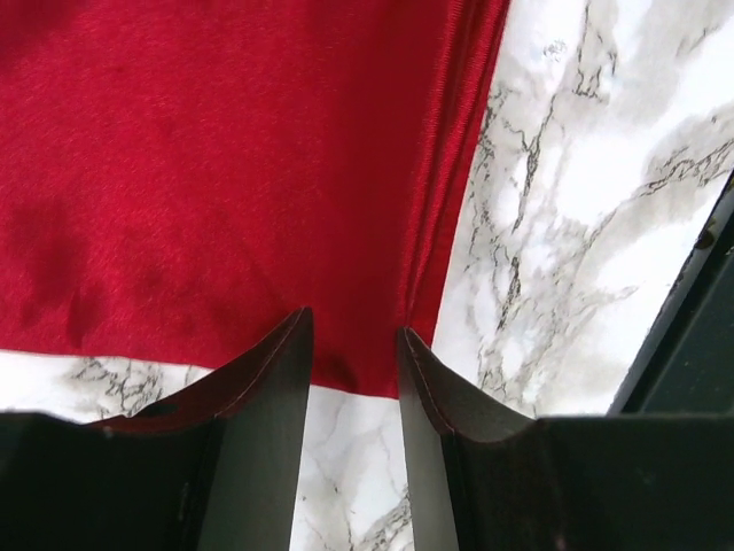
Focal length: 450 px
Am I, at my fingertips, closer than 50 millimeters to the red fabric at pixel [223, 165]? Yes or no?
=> No
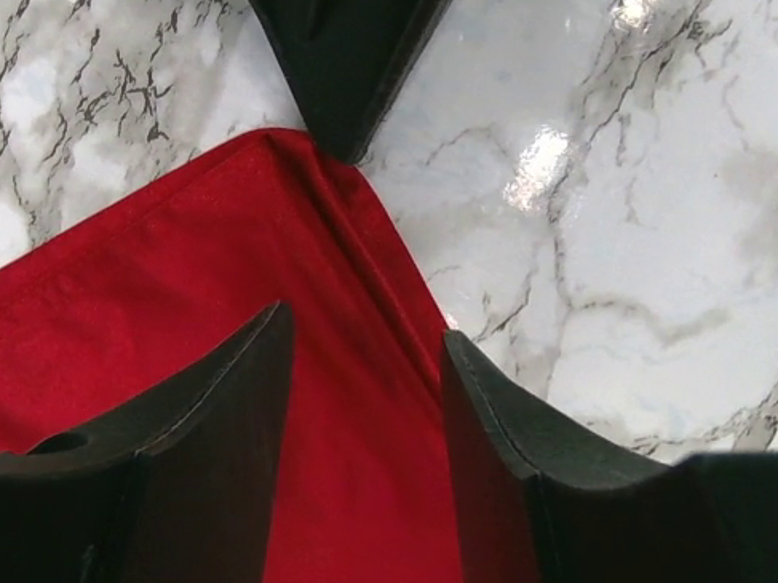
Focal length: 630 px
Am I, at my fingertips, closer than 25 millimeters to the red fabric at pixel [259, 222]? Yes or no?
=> No
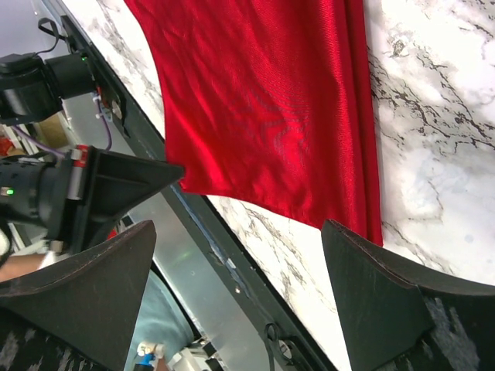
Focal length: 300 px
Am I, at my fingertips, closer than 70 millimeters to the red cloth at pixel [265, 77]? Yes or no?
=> No
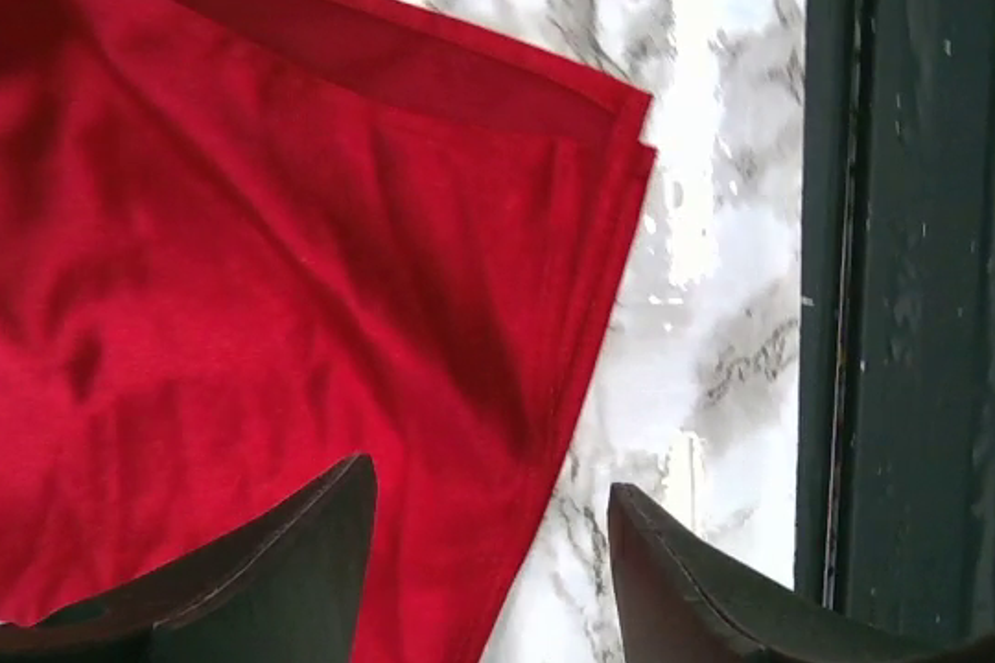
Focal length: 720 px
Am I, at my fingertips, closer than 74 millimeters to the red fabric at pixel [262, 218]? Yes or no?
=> No
